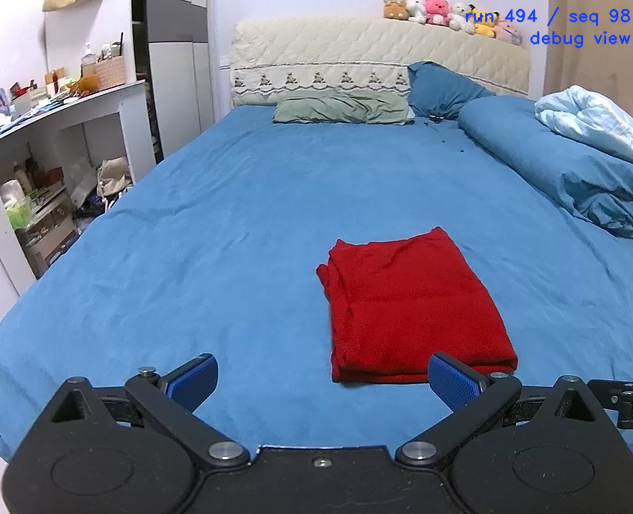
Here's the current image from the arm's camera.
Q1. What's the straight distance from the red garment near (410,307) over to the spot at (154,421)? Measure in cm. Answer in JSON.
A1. {"answer_cm": 36.2}

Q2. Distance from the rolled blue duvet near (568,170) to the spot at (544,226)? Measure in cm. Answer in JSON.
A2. {"answer_cm": 19.9}

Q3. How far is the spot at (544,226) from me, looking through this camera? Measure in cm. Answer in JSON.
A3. {"answer_cm": 61.1}

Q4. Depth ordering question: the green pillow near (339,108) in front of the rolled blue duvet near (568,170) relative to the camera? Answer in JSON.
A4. {"answer": false}

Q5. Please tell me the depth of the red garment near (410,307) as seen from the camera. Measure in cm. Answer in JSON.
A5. {"answer_cm": 39.3}

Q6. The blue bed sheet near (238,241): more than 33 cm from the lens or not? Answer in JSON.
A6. {"answer": true}

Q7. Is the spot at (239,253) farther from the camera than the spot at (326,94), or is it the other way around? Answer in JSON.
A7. {"answer": "spot at (326,94)"}

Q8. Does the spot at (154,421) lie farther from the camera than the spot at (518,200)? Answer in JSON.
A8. {"answer": false}

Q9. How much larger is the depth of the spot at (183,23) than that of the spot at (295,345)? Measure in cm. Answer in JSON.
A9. {"answer_cm": 87.1}

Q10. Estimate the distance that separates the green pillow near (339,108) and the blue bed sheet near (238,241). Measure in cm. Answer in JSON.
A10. {"answer_cm": 105.2}

